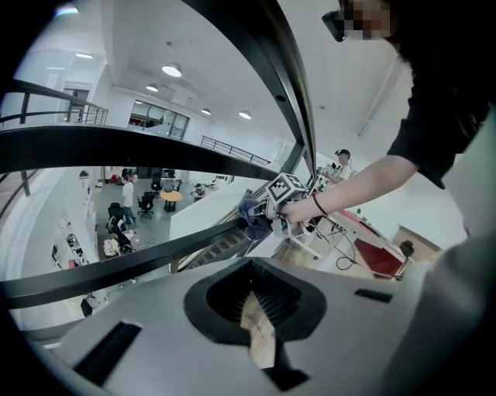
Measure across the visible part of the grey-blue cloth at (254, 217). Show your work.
Actual span ≈ 15.9 cm
Edges: (245, 194), (262, 237)
Span in the image = √((262 − 245)² + (237 − 194)²) = 46 px
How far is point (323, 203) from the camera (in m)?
0.254
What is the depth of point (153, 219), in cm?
398.3
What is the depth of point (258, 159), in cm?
598.1
